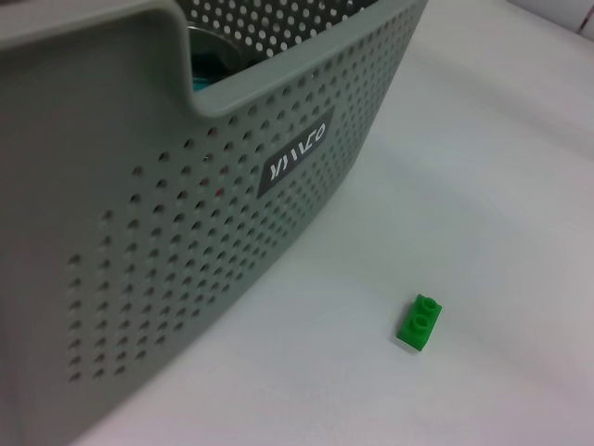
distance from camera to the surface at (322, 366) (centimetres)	29
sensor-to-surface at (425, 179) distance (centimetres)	43
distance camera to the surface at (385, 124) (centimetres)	47
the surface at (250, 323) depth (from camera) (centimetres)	30
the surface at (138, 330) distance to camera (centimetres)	21
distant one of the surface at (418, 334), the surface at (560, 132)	surface at (560, 132)
